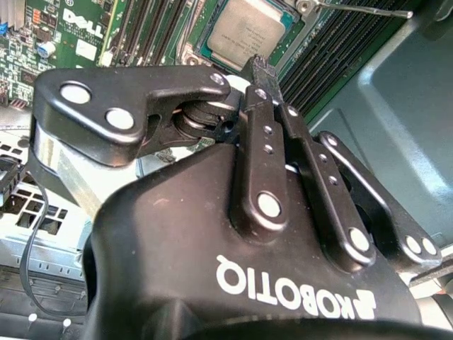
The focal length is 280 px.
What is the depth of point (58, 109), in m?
0.08
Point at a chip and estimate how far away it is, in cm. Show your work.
Position in the image: (248, 30)
Edges: (218, 18), (274, 48)
Size in the image = √((274 − 218)² + (48 − 18)²) = 64 px
True size ≈ 4.3 cm
Distance = focal length × true size ÷ size in the image = 280 × 4.3 ÷ 64 = 18.8 cm
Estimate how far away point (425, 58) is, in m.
0.18
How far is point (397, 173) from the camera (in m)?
0.17
